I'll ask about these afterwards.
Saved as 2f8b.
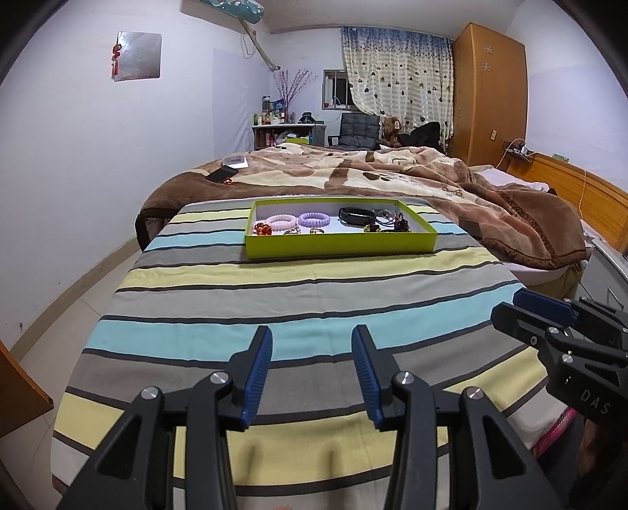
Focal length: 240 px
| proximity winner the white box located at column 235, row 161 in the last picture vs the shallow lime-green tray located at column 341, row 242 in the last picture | the shallow lime-green tray |
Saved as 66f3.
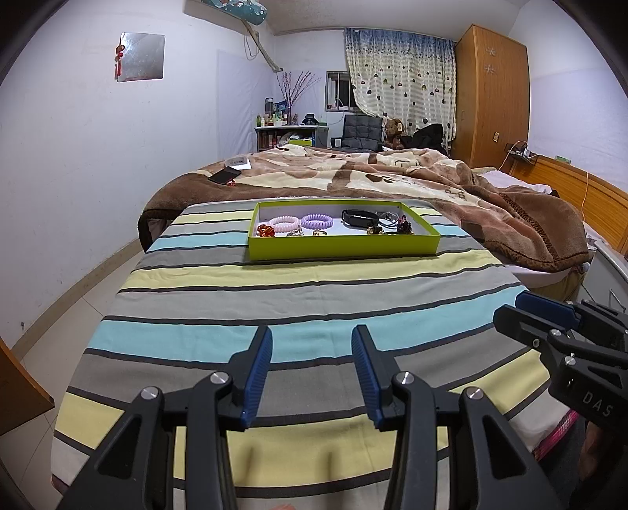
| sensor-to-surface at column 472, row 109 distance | 1402 millimetres |
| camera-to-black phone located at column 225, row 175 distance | 906 millimetres |
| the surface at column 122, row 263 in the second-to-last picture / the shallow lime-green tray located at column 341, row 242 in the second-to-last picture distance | 1558 millimetres |
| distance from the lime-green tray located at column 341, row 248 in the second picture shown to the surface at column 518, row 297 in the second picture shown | 220 millimetres |
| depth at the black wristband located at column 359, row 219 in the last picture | 394 millimetres |
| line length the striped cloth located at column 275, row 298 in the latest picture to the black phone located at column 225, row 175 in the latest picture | 844 millimetres |
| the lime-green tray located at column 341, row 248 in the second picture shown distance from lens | 313 millimetres |
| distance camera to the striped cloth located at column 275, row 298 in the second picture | 250 millimetres |
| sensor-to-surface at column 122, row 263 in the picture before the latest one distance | 1219 millimetres |
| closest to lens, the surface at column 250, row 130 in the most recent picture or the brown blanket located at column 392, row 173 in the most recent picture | the brown blanket located at column 392, row 173 in the most recent picture |
